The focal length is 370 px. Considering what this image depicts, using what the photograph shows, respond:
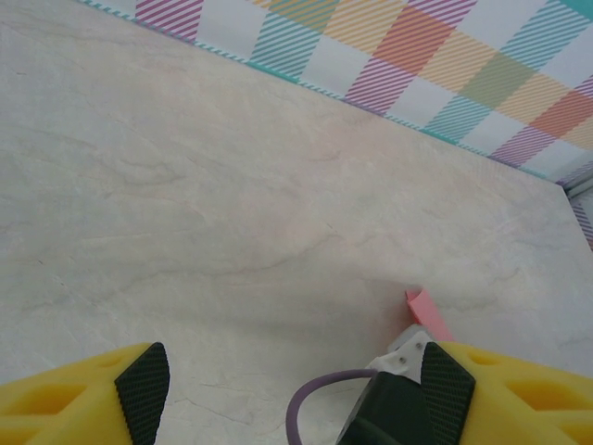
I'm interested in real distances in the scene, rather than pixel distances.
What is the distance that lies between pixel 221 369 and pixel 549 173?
32.76 inches

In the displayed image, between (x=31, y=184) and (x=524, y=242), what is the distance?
2.376ft

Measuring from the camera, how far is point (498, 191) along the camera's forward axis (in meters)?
0.684

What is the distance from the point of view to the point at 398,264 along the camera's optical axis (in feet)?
1.598

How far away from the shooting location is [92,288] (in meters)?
0.324

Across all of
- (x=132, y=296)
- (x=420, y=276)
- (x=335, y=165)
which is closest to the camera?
(x=132, y=296)

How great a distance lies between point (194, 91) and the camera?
19.51 inches

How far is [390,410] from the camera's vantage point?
8.61 inches

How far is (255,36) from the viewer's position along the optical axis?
21.81 inches

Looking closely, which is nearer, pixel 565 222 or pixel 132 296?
pixel 132 296

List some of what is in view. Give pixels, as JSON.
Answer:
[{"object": "purple cable", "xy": [318, 382]}]

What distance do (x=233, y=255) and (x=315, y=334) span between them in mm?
122

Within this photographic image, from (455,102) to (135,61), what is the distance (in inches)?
20.81

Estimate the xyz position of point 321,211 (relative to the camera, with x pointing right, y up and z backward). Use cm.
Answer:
(3.9, 1.6, -47.8)

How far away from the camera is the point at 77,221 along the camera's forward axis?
1.141ft

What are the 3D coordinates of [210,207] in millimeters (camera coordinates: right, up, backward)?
(-92, 19, -415)

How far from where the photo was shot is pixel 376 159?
0.580m

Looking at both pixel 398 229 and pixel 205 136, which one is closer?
pixel 205 136
